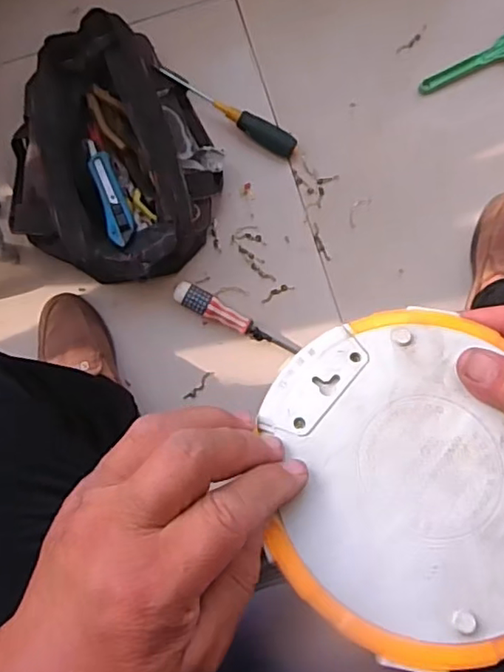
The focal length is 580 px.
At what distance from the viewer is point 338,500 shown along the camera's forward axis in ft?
0.856

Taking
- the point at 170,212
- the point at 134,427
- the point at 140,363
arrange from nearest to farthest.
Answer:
1. the point at 134,427
2. the point at 170,212
3. the point at 140,363

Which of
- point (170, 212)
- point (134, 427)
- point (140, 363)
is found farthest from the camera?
point (140, 363)

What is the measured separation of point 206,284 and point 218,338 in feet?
0.252

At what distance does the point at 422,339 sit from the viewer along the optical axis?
0.291 meters

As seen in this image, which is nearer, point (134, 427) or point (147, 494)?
point (147, 494)

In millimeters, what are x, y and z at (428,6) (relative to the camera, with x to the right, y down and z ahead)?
(247, -460, 814)

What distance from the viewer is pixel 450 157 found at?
32.14 inches

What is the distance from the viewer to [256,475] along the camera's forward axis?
0.798 ft

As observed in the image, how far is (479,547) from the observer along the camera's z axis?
25.1 centimetres

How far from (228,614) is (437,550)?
0.300 feet

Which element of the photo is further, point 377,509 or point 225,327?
point 225,327

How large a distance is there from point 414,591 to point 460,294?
608 mm

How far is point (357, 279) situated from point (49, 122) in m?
0.446

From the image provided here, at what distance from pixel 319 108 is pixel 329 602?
28.17 inches

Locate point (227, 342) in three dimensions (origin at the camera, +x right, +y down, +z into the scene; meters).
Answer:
(-0.034, 0.009, 0.805)

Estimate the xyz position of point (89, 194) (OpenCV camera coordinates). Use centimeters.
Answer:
(-20.9, -18.1, 74.1)

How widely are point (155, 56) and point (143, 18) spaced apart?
2.61 inches

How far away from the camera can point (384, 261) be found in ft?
2.643

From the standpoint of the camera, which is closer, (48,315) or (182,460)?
(182,460)

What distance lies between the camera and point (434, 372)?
284 millimetres

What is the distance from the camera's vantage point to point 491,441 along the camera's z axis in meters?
0.267

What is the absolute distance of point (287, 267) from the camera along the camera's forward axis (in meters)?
0.807
